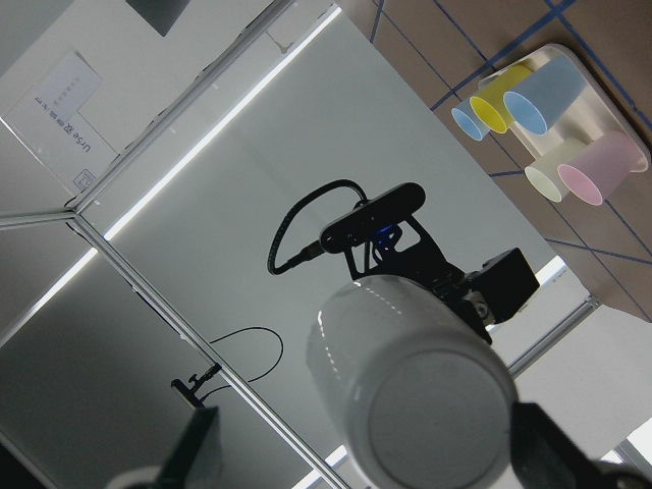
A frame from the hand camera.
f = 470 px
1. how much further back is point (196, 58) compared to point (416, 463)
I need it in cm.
approx. 224 centimeters
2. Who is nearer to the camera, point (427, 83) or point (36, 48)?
point (427, 83)
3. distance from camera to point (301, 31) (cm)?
approx. 237 centimeters
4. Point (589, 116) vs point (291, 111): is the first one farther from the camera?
no
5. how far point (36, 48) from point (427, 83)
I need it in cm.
approx. 220 centimeters
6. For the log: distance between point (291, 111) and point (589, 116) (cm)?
approx. 191 centimeters
